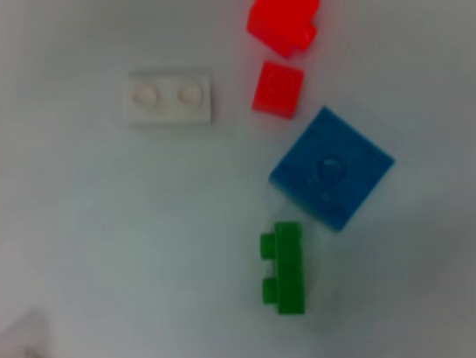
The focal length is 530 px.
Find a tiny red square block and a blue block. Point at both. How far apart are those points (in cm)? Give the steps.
Tiny red square block: at (279, 87), depth ≈ 19.2 cm
Blue block: at (331, 170), depth ≈ 18.8 cm
Gap in the image plane ≈ 3.5 cm
Depth gap = 19.2 - 18.8 = 0.4 cm
Straight-line distance = √(gap in the image plane² + depth gap²) = √(3.5² + 0.4²) = 3.5 cm
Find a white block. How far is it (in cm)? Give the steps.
Position in the image: (156, 98)
Opposite edges: (123, 98), (210, 98)
Apparent span = 210 - 123 = 87 px
Physical span ≈ 3.2 cm
Depth = focal length × physical span / apparent span = 530 × 3.2 / 87 = 19.5 cm
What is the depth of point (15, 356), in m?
0.184
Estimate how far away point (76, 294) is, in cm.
19.1
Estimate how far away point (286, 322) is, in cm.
19.2
